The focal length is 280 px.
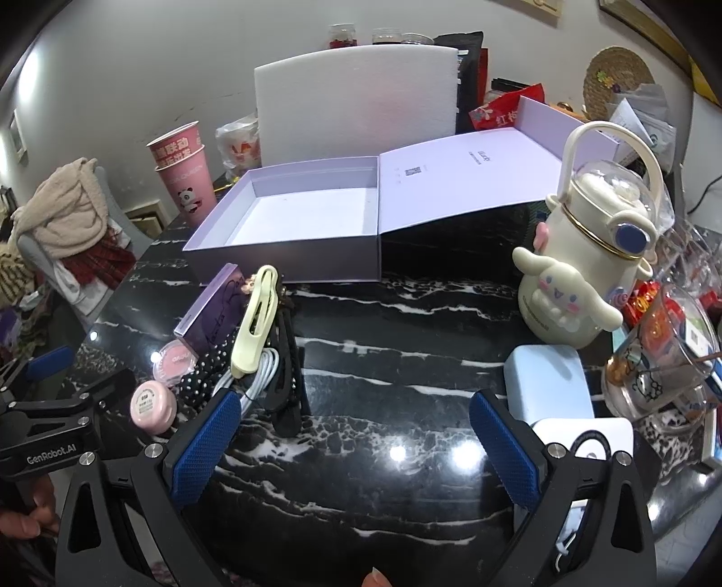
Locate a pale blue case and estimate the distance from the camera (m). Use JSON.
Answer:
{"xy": [546, 384], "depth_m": 0.164}

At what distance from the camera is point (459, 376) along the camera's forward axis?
21.1 cm

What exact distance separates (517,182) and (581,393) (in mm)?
195

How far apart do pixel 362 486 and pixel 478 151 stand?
366 millimetres

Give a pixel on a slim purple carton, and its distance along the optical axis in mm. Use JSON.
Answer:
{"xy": [212, 307], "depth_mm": 227}

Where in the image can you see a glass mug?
[664,361]

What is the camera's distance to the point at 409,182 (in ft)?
0.92

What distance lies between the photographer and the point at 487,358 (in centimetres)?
21.7

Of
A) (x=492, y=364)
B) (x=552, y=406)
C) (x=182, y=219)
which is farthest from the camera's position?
(x=182, y=219)

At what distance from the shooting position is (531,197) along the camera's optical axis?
0.20 m

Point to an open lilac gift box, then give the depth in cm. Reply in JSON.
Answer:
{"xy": [289, 267], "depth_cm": 27.9}

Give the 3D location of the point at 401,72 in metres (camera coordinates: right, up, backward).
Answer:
(0.066, 0.341, -0.291)

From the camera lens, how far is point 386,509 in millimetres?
151

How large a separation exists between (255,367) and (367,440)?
0.10 metres

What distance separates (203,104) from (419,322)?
810 mm

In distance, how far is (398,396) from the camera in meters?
0.21

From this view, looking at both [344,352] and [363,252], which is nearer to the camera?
[344,352]

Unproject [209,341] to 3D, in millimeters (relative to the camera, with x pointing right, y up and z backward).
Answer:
(-135, -30, -230)

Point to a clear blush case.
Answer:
(175, 357)

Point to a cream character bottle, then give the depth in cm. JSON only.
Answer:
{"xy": [582, 253], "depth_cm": 14.0}

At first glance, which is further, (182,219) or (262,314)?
(182,219)

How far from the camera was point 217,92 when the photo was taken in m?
0.51

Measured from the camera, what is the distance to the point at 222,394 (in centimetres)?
9.9
